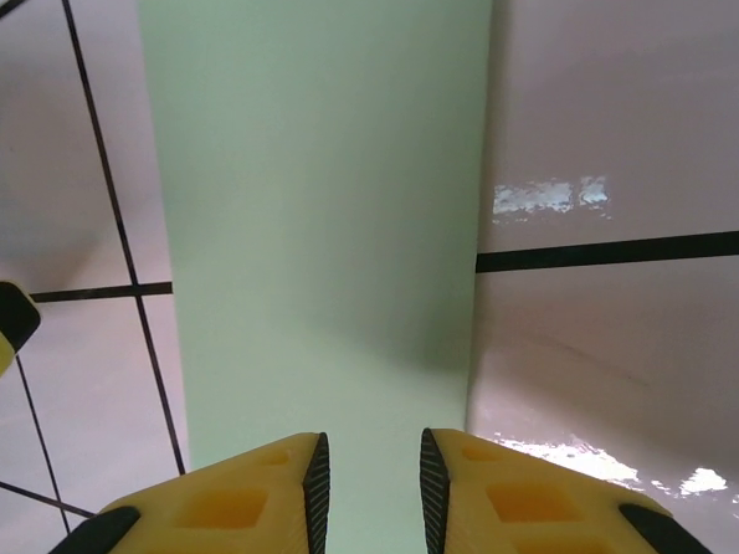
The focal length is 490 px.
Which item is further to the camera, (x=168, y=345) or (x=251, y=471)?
(x=168, y=345)

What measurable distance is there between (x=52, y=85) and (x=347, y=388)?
0.14m

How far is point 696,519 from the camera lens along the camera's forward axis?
0.09 meters

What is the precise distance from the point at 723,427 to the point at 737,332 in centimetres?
1.8

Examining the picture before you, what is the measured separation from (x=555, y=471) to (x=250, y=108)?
10.4 cm

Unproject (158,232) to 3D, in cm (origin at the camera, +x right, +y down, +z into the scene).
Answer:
(-6.5, -1.4, 15.0)

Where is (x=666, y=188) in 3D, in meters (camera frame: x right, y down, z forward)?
(0.050, -0.015, 0.083)

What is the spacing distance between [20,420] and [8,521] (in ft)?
0.28

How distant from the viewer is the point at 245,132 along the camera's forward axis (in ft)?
0.41

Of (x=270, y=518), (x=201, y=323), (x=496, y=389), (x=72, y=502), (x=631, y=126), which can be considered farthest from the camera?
(x=72, y=502)

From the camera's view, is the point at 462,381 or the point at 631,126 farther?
the point at 462,381

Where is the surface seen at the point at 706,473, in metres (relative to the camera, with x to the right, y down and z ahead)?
(0.062, 0.036, 0.090)

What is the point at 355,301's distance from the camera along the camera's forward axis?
0.392 ft

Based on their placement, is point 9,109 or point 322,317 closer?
point 322,317

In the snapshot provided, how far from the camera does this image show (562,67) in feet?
0.28

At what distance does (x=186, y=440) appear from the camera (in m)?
0.17

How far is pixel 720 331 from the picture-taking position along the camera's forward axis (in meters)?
0.08

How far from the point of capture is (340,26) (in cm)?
10.5

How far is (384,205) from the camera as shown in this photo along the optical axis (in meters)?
0.11

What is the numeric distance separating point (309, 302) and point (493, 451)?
0.06 meters

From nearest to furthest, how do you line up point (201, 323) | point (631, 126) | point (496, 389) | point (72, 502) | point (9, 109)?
point (631, 126), point (496, 389), point (201, 323), point (9, 109), point (72, 502)

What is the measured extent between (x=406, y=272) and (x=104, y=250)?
113 millimetres

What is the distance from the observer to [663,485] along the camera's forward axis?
0.308 ft
